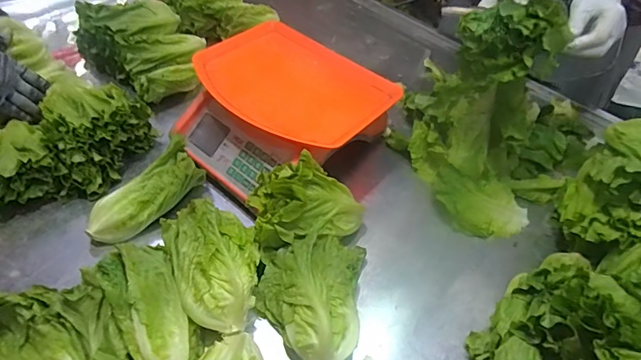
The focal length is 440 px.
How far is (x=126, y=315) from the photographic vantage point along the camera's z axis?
45.5cm

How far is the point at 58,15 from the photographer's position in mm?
1020

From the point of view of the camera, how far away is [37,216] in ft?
2.053

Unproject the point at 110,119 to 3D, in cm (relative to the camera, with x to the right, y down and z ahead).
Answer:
(-31.3, -9.0, 64.8)

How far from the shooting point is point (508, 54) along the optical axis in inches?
22.24

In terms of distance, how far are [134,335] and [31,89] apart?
47.3 centimetres

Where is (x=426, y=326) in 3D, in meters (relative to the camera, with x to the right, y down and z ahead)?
(0.137, 0.189, 0.564)

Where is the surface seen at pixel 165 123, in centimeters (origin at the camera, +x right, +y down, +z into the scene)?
(-28.6, -10.5, 80.7)

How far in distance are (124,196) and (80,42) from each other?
458mm

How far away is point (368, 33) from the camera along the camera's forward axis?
109.5cm

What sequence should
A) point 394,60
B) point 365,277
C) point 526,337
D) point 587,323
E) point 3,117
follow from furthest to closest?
1. point 394,60
2. point 3,117
3. point 365,277
4. point 526,337
5. point 587,323

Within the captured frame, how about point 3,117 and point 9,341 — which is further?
point 3,117

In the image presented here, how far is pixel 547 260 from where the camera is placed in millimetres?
575

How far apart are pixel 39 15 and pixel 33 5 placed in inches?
1.57

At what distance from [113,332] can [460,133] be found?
568 mm

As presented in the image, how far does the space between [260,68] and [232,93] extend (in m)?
0.079

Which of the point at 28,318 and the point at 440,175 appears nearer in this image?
the point at 28,318

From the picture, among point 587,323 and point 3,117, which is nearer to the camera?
point 587,323

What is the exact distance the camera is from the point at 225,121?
2.269 ft

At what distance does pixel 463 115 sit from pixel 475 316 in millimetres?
325

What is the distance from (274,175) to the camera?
1.819 ft

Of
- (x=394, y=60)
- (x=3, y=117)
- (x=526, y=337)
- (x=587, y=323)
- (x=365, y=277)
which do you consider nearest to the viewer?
(x=587, y=323)

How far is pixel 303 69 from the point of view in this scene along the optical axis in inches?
29.18
